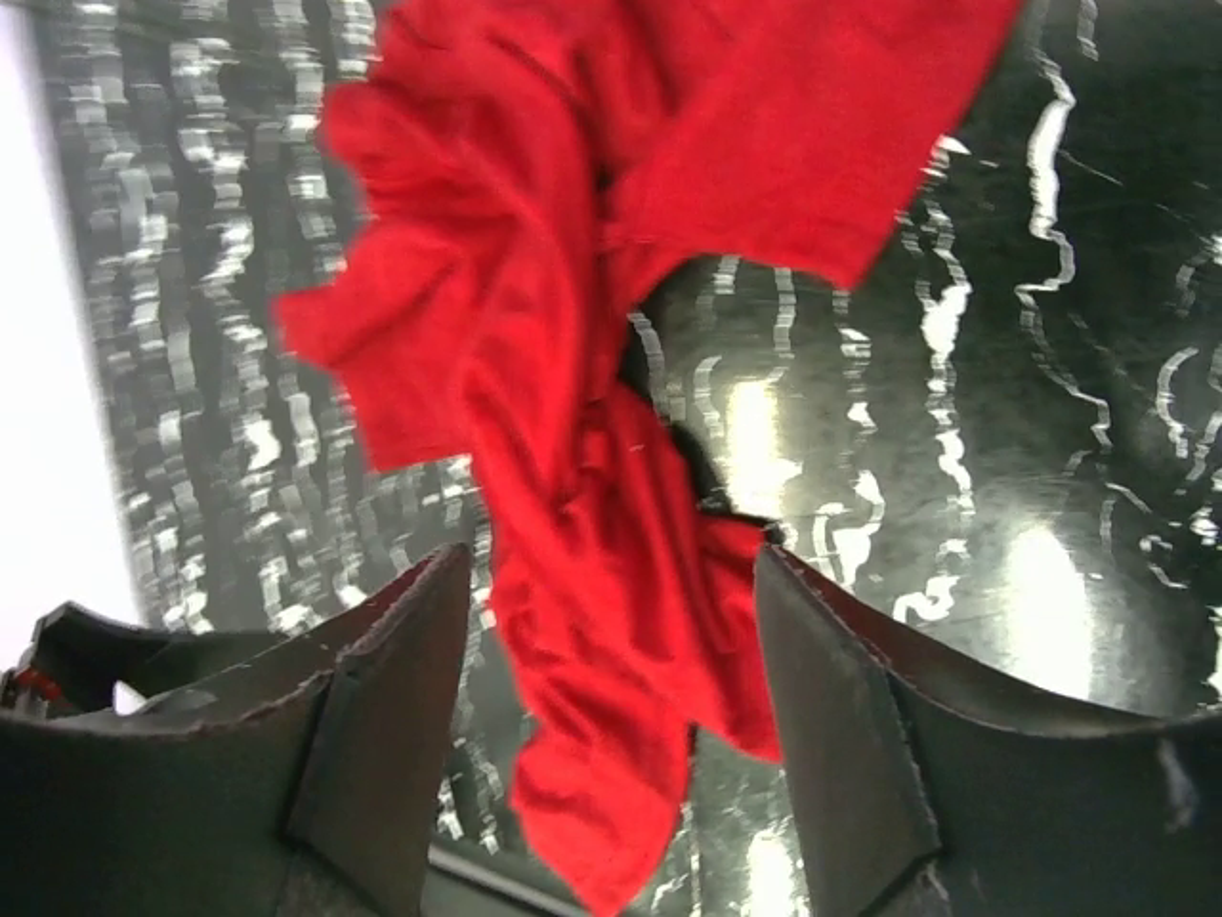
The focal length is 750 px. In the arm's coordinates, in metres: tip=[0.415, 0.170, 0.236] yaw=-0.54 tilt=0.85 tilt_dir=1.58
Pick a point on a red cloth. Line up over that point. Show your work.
Red cloth: at (548, 151)
Going straight down, the gripper lands at: (868, 433)
Offset right in the image ≈ -0.137 m
Offset up in the image ≈ 0.127 m
Image right, in the arm's axes = (cos(yaw), sin(yaw)) = (cos(-0.54), sin(-0.54)) = (0.858, -0.514)
Image up, in the arm's axes = (-sin(yaw), cos(yaw)) = (0.514, 0.858)
Move = offset right * image right + offset up * image up = -0.137 * (0.858, -0.514) + 0.127 * (0.514, 0.858) = (-0.052, 0.179) m
Goal = tip + move = (0.415, 0.170) + (-0.052, 0.179) = (0.363, 0.349) m
Distance to move = sqrt((-0.052)^2 + 0.179^2) = 0.186 m
Lined up before the move (within 0.02 m)? 0.186 >= 0.02, so no
